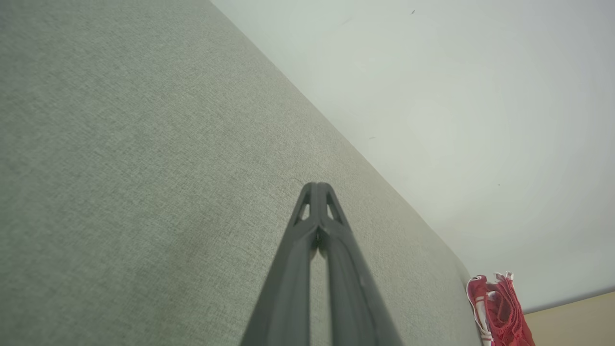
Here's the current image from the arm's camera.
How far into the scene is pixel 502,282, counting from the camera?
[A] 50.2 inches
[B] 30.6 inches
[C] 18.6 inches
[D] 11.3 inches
C
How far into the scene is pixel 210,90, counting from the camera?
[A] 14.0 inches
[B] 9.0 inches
B
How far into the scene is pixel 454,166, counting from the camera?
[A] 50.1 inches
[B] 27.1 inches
B
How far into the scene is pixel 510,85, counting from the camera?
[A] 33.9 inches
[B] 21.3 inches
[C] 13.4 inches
B
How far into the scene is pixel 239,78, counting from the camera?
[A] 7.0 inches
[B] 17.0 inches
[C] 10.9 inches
C
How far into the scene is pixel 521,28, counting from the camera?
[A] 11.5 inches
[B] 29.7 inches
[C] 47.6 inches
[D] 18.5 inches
D
